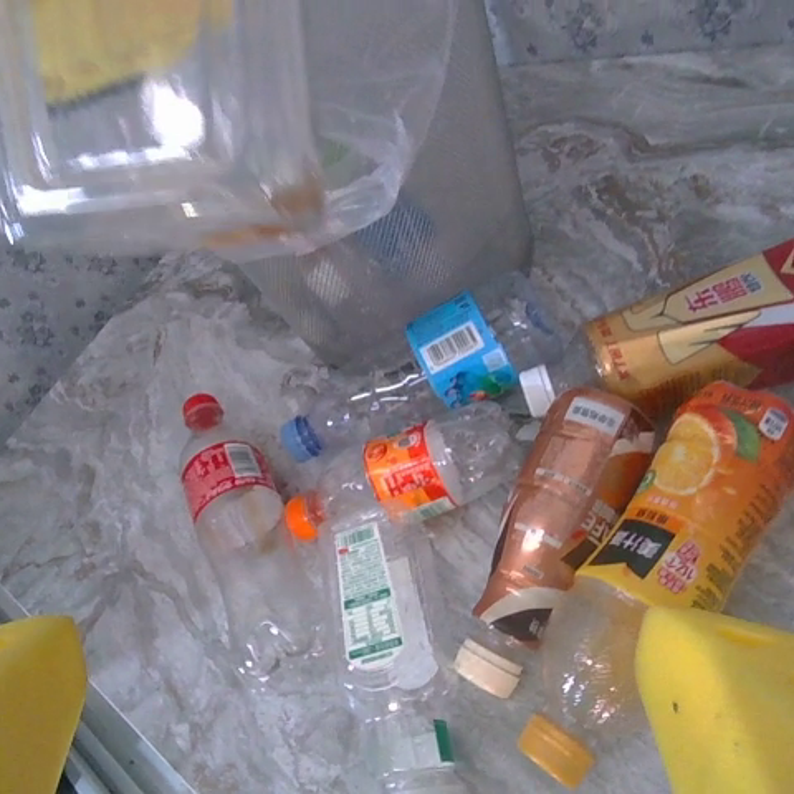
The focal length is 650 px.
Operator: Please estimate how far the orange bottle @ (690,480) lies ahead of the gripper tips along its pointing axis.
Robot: Approximately 186mm.
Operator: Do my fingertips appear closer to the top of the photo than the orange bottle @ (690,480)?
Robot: No.
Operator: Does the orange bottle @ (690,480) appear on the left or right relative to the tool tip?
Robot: Going by the photo, right.
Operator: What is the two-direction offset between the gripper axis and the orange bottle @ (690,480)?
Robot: Move the gripper 158mm right and 91mm down.
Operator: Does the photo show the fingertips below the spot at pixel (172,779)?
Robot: No.
